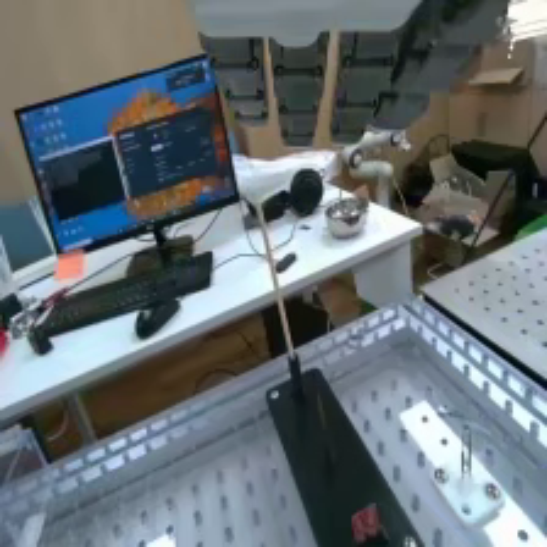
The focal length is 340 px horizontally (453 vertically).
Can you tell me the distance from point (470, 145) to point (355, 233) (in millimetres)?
2067

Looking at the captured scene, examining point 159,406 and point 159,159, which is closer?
point 159,159

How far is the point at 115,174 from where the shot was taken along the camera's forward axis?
3.145 ft

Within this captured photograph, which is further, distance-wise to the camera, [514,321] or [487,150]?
[487,150]

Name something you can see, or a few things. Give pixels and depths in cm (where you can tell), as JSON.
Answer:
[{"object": "white desk", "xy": [233, 286], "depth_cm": 79.3}, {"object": "tall thin rod", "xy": [277, 284]}]

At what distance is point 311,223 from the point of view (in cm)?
99.3

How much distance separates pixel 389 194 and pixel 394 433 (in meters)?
2.68

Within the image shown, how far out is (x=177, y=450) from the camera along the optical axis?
37.2cm

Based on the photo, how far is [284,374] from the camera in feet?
1.38

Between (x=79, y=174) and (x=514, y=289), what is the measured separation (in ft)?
3.41

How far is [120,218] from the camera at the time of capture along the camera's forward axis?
3.217 feet

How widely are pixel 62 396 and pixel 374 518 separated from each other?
2.139ft

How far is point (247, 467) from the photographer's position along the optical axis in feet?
1.09

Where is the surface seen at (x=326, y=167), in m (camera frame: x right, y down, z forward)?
(0.170, -0.276, 1.168)

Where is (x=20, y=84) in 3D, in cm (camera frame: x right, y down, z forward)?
(-168.4, -93.1, 218.2)

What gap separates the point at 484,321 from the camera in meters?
0.41

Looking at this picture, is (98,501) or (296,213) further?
(296,213)

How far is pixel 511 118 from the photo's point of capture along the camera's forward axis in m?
2.55
